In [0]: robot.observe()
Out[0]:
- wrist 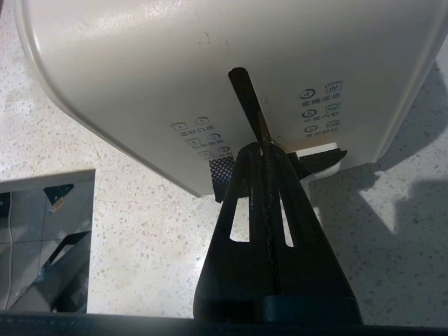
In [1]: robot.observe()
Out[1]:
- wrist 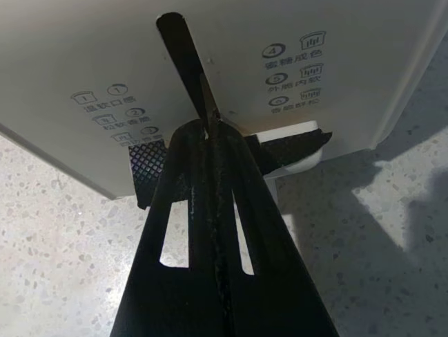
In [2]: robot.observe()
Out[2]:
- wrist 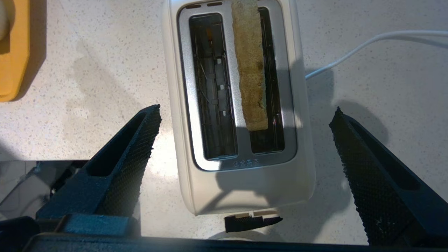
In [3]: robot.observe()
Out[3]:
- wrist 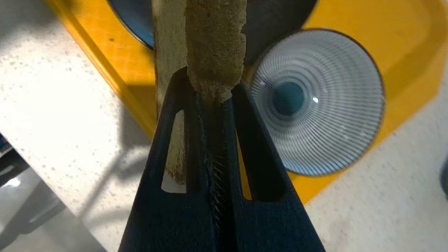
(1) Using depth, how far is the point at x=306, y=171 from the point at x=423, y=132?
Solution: About 16.0 cm.
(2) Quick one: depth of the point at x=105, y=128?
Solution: About 32.2 cm.
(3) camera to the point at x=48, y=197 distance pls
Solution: About 90.8 cm.
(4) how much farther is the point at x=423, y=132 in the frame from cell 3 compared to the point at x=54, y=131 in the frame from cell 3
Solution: About 9.6 cm.
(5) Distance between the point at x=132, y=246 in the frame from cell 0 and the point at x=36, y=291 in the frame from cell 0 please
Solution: About 95.7 cm.
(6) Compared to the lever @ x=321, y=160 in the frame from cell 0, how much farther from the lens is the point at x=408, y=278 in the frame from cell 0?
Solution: About 4.8 cm.
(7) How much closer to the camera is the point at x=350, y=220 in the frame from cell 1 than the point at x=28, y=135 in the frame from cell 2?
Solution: 15.1 cm.
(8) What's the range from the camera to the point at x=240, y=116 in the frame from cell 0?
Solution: About 10.7 cm.
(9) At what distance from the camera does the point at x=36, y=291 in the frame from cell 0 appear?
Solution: About 97.0 cm.
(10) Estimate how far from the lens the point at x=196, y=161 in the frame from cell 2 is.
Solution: About 20.2 cm.
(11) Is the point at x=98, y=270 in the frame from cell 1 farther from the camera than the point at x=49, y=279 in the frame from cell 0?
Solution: No.
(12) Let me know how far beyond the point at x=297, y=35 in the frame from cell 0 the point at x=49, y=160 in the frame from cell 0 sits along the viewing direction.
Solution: About 21.4 cm.
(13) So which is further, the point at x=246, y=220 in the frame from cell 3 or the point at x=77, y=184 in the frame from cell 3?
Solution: The point at x=77, y=184 in the frame from cell 3.
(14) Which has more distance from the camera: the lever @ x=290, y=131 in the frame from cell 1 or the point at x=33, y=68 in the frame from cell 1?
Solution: The lever @ x=290, y=131 in the frame from cell 1.
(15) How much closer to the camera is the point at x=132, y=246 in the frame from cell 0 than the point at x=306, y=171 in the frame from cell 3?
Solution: 7.2 cm.
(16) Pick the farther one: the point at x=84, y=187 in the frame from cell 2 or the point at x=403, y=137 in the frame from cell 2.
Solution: The point at x=403, y=137 in the frame from cell 2.
